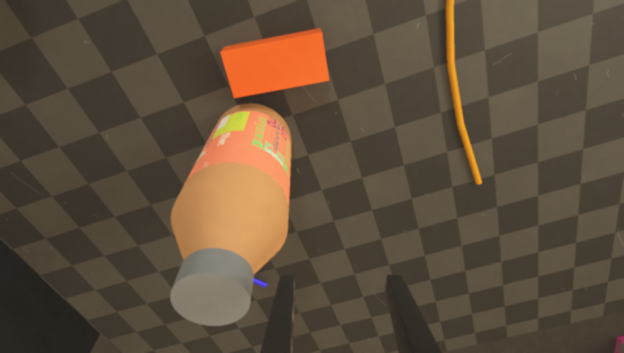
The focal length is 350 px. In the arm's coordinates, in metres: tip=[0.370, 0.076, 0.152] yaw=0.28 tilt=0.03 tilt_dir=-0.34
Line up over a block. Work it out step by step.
Block: pixel (276, 63)
Where the gripper would land: (315, 101)
Gap right in the image: about -0.025 m
Gap up in the image: about 0.029 m
Image right, in the arm's axes = (cos(yaw), sin(yaw)) = (cos(0.28), sin(0.28)) = (0.961, 0.276)
Image up, in the arm's axes = (-sin(yaw), cos(yaw)) = (-0.276, 0.961)
Move = gap right * image right + gap up * image up = -0.025 * (0.961, 0.276) + 0.029 * (-0.276, 0.961) = (-0.032, 0.021) m
Goal = tip + move = (0.370, 0.076) + (-0.032, 0.021) = (0.338, 0.097) m
Distance to move = sqrt((-0.032)^2 + 0.021^2) = 0.038 m
Lined up already (within 0.02 m)? 0.038 >= 0.02, so no
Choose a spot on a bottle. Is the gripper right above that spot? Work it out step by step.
Bottle: pixel (232, 214)
Where the gripper would land: (315, 101)
Gap right in the image: about -0.041 m
Gap up in the image: about -0.011 m
Image right, in the arm's axes = (cos(yaw), sin(yaw)) = (cos(0.28), sin(0.28)) = (0.961, 0.276)
Image up, in the arm's axes = (-sin(yaw), cos(yaw)) = (-0.276, 0.961)
Move = gap right * image right + gap up * image up = -0.041 * (0.961, 0.276) + (-0.011) * (-0.276, 0.961) = (-0.036, -0.022) m
Goal = tip + move = (0.370, 0.076) + (-0.036, -0.022) = (0.334, 0.054) m
Distance to move = sqrt((-0.036)^2 + (-0.022)^2) = 0.042 m
Lined up (within 0.02 m)? 0.042 >= 0.02, so no
